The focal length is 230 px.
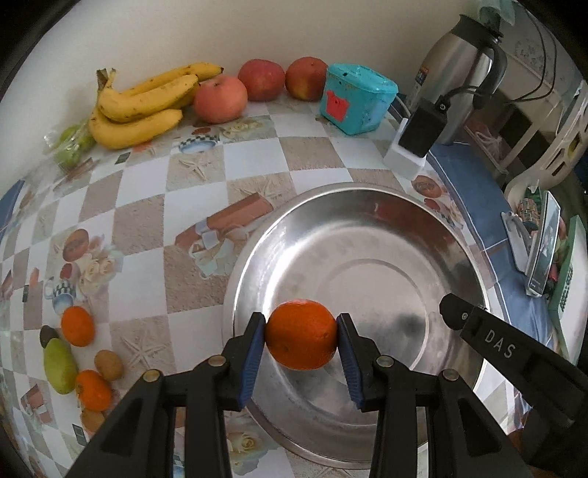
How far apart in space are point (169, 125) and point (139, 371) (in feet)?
0.952

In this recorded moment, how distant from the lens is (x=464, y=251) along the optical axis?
18.3cm

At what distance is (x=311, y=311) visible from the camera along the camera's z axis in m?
0.111

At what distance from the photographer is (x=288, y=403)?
0.459 ft

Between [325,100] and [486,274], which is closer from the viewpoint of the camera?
[486,274]

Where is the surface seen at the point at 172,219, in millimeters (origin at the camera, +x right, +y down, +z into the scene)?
(-121, -38, 193)

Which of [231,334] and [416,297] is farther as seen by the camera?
[416,297]

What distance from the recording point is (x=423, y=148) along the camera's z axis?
0.222 metres

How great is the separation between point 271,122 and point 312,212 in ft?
0.567

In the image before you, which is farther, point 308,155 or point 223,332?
point 308,155

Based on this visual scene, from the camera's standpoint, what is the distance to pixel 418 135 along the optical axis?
21.0 centimetres

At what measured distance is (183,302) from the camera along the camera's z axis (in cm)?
16.7

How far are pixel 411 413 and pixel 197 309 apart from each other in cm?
16.5

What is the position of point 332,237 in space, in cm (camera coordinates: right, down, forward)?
(3.1, -1.9, 20.3)

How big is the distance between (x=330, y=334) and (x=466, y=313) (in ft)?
0.371

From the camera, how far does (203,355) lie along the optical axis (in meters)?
0.154

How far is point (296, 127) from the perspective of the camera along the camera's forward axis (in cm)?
26.7

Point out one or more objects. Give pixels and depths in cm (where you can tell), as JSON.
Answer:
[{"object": "teal box", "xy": [355, 97], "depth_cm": 21.9}, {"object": "pear", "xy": [59, 364]}, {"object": "kiwi", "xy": [108, 364]}, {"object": "white charger block", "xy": [402, 161], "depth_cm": 24.4}, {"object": "steel kettle", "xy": [459, 66]}, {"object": "large steel bowl", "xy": [368, 206], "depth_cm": 20.2}]
